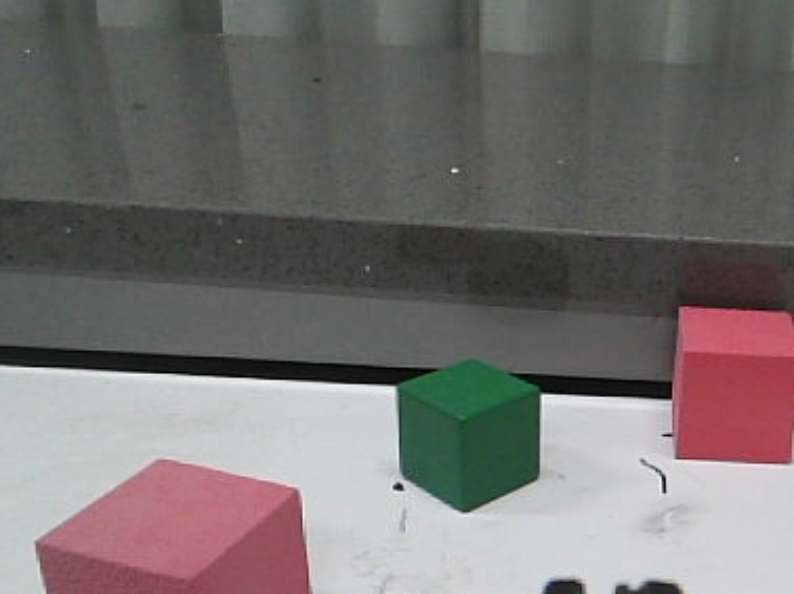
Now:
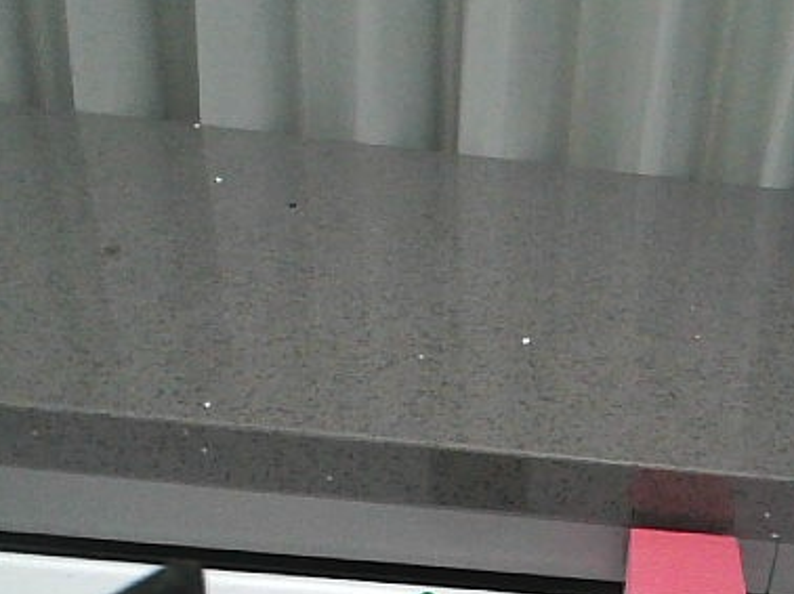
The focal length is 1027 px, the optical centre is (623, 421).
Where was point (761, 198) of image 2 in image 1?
[791, 76]
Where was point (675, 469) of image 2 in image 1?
[722, 240]
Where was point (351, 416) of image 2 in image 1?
[387, 206]
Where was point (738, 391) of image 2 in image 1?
[782, 191]
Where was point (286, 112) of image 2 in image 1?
[307, 19]
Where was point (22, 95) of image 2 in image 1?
[45, 15]
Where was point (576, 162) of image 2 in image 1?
[600, 57]
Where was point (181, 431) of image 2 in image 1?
[215, 221]
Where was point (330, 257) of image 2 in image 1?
[357, 110]
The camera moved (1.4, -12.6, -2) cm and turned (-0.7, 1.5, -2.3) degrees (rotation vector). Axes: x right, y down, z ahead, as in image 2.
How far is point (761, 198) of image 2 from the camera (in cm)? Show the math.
Same point in image 1: (791, 76)
Lens distortion: small
With the camera's turn undone = (791, 76) rotated by (0.7, -1.5, 2.3) degrees = (778, 70)
Disparity in y = 70 - 198 = -128 px
Pixels from centre = 70 - 421 = -351 px
Depth = (focal length · move down - pixels from centre · move ahead) / disparity = (1027 · (-12.6) - (-351) · (-2)) / (-128) = (-12940.2 - 702) / (-128) = -13642.2 / (-128) = 106.6 cm
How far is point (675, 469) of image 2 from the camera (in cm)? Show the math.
Same point in image 1: (722, 240)
Lens distortion: small
With the camera's turn undone = (722, 240) rotated by (0.7, -1.5, 2.3) degrees = (703, 231)
Disparity in y = 231 - 469 = -238 px
Pixels from centre = 231 - 421 = -190 px
Depth = (focal length · move down - pixels from centre · move ahead) / disparity = (1027 · (-12.6) - (-190) · (-2)) / (-238) = (-12940.2 - 380) / (-238) = -13320.2 / (-238) = 56.0 cm
